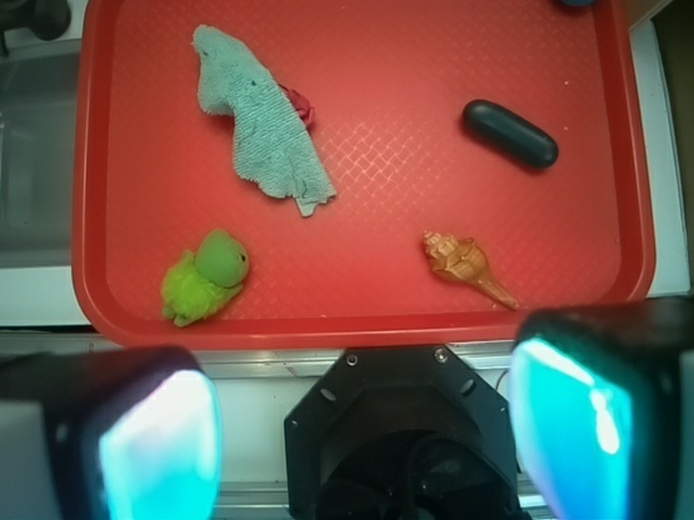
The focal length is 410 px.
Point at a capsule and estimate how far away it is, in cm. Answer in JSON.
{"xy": [510, 134], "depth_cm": 28.2}
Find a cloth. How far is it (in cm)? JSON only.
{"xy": [254, 134], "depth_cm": 25.6}
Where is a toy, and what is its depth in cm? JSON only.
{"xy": [204, 278], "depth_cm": 26.5}
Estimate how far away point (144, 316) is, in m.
0.29
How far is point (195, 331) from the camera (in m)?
0.28
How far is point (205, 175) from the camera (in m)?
0.29
